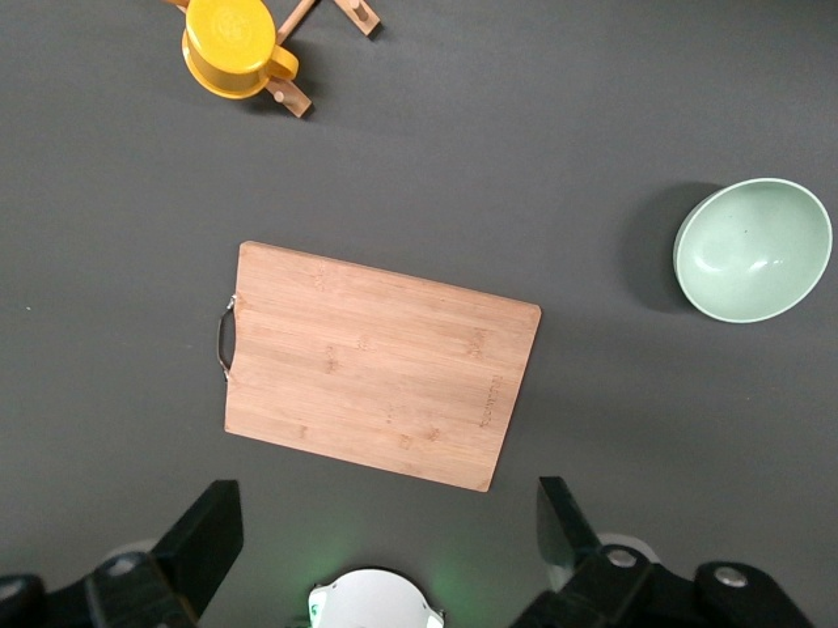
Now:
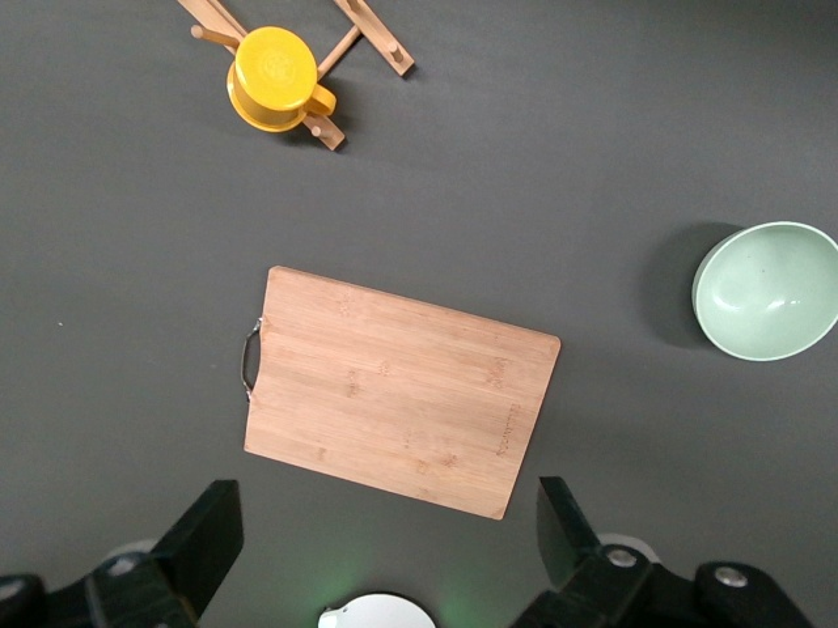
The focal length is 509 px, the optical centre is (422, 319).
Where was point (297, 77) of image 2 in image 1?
[254, 37]
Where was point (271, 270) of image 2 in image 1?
[242, 245]
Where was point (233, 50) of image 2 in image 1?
[185, 9]
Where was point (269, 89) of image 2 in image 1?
[225, 51]
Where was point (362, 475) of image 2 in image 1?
[345, 452]
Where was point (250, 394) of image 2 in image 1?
[228, 373]
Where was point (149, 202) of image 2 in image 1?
[112, 178]
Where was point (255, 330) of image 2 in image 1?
[229, 308]
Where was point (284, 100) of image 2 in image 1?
[242, 62]
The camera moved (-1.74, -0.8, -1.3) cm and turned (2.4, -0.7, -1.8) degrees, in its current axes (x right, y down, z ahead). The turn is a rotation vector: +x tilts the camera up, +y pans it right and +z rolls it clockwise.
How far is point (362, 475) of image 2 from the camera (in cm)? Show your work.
Same point in image 1: (345, 452)
Lens distortion: small
Without the rotation = (345, 452) rotated by (-2.4, 0.7, 1.8) degrees = (346, 472)
Parallax in x = 346 - 362 = -16 px
Pixels from centre = 346 - 422 = -76 px
Depth = (focal length * move right - pixels from centre * move ahead) / parallax = (509 * (-1.74) - (-76) * (-1.3)) / (-16) = (-885.66 - 98.8) / (-16) = -984.46 / (-16) = 61.5 cm
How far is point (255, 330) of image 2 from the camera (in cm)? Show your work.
Same point in image 1: (229, 308)
Lens distortion: small
Without the rotation = (229, 308) rotated by (-2.4, 0.7, 1.8) degrees = (236, 323)
Parallax in x = 236 - 255 = -19 px
Pixels from centre = 236 - 422 = -186 px
Depth = (focal length * move right - pixels from centre * move ahead) / parallax = (509 * (-1.74) - (-186) * (-1.3)) / (-19) = (-885.66 - 241.8) / (-19) = -1127.46 / (-19) = 59.3 cm
